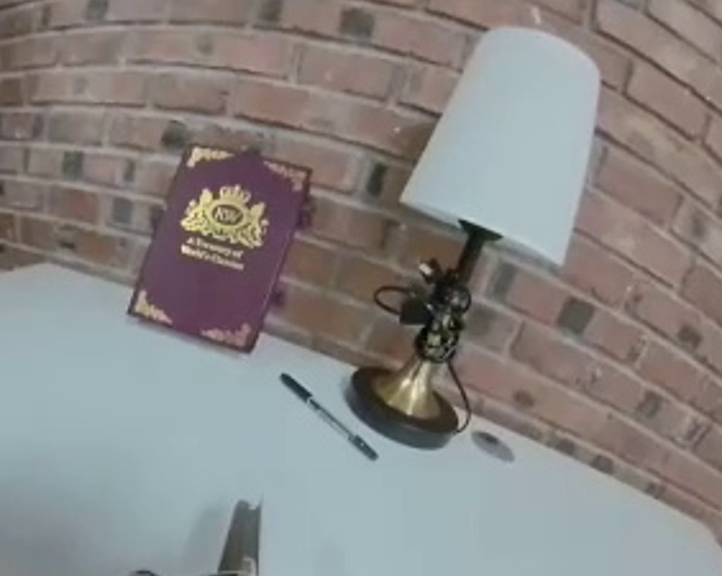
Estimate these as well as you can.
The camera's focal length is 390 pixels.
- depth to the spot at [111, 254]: 52.9cm
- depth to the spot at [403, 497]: 29.8cm
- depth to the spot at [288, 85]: 47.6cm
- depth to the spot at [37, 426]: 20.8cm
